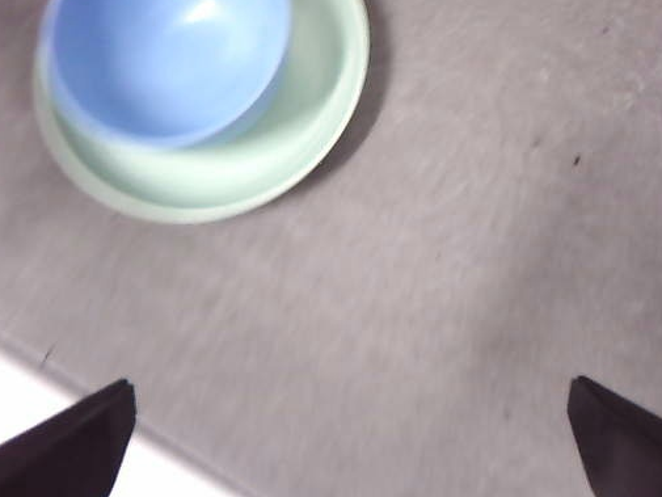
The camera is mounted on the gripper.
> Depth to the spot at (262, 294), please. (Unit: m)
0.35 metres
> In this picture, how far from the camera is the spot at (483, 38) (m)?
0.36 metres
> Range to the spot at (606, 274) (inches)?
13 inches
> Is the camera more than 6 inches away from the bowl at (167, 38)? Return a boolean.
true
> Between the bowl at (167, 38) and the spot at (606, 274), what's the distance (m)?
0.30 metres
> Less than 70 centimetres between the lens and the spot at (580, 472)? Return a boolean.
true
